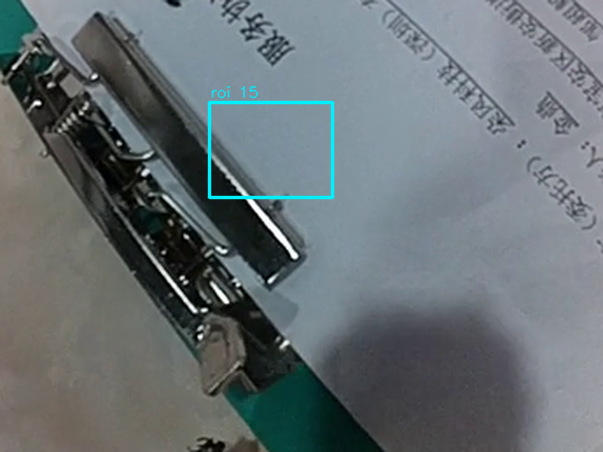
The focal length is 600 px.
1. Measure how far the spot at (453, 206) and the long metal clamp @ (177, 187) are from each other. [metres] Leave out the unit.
0.053
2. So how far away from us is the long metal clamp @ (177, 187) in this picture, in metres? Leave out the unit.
0.116
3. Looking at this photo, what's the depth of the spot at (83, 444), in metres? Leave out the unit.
0.119
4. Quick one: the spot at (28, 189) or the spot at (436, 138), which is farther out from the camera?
spot at (28, 189)
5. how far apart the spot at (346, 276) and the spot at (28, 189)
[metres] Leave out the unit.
0.076
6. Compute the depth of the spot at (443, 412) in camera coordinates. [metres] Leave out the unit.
0.102
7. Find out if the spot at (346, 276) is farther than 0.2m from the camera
no
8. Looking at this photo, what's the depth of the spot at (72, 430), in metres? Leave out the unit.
0.120
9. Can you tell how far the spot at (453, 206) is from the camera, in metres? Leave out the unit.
0.104
